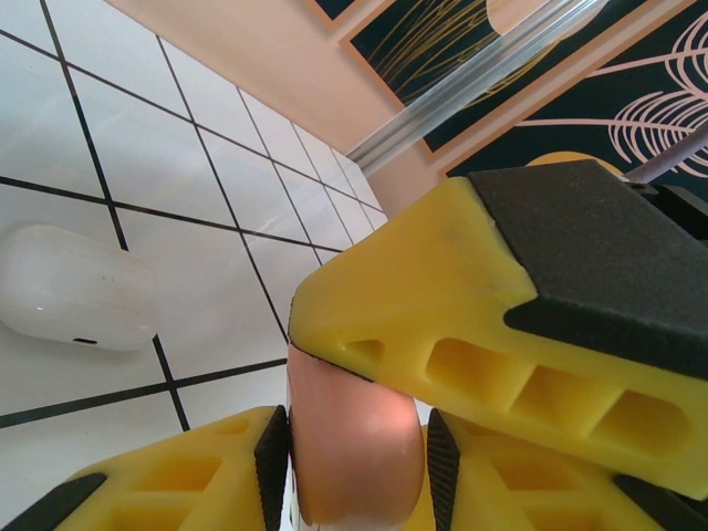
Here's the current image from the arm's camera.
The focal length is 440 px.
Query: Need depth of the spot at pixel (612, 71) from the camera. Use a full sentence.
Result: The spot at pixel (612, 71) lies at roughly 62.2cm from the camera.
Query: The spot at pixel (284, 281) closer than 17cm to the lens? Yes or no?
Result: No
Query: 3cm: is the spot at pixel (445, 310) farther than that from the camera? Yes or no?
Result: Yes
Query: Give the range difference of the spot at pixel (61, 23) relative to the spot at pixel (552, 468). Use a full sentence.
Result: Relative to the spot at pixel (552, 468), the spot at pixel (61, 23) is further back by 19.9cm.
Query: Depth reading at the spot at pixel (596, 96)? Use a full sentence.
Result: Relative to the camera, the spot at pixel (596, 96) sits at a depth of 63.0cm.
Query: Any idea how far the spot at pixel (61, 23) is from the spot at pixel (596, 96)? Use a full sentence.
Result: A straight line from the spot at pixel (61, 23) to the spot at pixel (596, 96) would be 65.4cm long.
Query: The spot at pixel (601, 69) — depth? Use a full sentence.
Result: The spot at pixel (601, 69) appears at a camera distance of 62.9cm.
Query: Please compute the straight-line distance between the spot at pixel (552, 468) and the spot at pixel (601, 69). Use a full sentence.
Result: The spot at pixel (552, 468) and the spot at pixel (601, 69) sit about 72.4cm from each other.
